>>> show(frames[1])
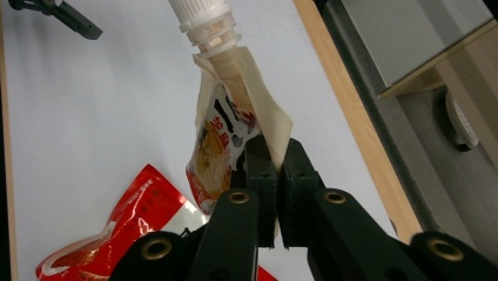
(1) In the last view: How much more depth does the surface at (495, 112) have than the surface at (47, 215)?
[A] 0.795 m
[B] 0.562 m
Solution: A
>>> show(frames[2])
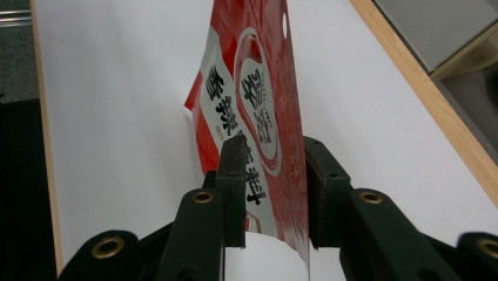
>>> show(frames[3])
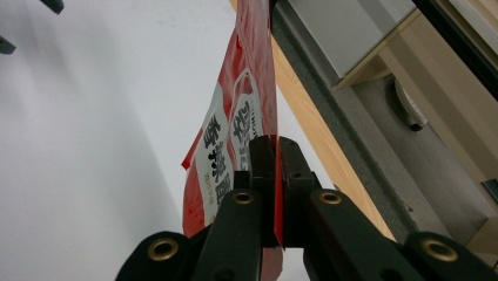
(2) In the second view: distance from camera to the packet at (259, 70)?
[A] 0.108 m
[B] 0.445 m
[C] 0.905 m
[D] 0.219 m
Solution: A
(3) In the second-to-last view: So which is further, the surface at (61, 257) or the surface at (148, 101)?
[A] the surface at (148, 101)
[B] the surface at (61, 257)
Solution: A
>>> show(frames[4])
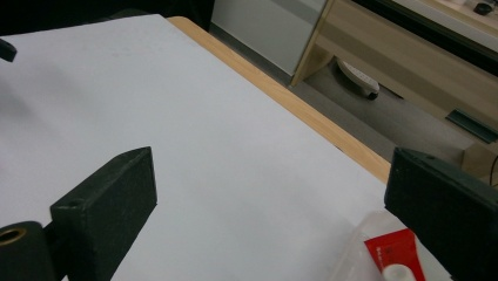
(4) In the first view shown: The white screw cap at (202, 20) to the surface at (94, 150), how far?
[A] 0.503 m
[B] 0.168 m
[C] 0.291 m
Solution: C
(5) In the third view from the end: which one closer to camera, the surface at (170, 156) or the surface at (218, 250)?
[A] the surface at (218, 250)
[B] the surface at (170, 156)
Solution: A
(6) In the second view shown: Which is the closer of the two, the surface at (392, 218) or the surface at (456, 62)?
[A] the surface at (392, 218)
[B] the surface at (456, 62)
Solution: A
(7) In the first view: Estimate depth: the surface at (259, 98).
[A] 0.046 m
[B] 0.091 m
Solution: B
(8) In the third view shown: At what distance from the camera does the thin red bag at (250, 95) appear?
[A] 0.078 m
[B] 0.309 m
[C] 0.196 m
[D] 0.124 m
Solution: D
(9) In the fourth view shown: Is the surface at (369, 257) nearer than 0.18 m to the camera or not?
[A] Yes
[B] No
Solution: B
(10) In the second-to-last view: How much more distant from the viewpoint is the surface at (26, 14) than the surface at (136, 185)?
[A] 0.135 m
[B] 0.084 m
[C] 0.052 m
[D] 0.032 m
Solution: C
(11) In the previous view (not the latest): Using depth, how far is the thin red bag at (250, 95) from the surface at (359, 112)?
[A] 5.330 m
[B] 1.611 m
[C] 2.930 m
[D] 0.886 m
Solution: B
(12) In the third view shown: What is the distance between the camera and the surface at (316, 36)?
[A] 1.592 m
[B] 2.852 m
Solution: A
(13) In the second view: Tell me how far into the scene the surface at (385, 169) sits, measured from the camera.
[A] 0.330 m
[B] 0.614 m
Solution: A
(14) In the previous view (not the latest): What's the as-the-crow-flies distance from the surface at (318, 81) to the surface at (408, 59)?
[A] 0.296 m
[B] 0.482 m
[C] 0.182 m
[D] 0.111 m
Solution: B
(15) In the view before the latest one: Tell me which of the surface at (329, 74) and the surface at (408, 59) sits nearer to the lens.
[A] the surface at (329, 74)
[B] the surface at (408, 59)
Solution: B
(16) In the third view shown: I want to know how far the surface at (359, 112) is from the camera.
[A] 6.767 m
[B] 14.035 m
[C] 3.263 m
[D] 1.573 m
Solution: D
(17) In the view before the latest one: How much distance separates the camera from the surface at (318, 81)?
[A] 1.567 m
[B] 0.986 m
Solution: A
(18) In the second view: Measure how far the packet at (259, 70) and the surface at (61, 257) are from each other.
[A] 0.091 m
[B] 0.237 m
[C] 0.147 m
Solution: B
